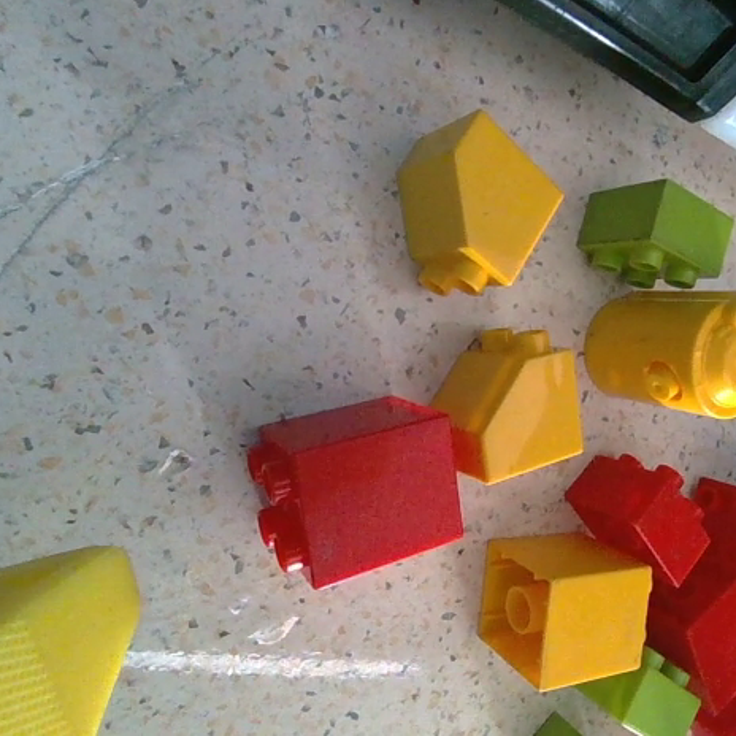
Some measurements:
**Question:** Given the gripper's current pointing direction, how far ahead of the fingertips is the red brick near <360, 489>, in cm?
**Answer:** 4.1 cm.

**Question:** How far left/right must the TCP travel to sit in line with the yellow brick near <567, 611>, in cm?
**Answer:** 3.5 cm right.

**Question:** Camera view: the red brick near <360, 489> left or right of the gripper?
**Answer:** Left.

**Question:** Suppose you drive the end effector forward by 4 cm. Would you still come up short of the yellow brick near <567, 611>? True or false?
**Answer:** True.

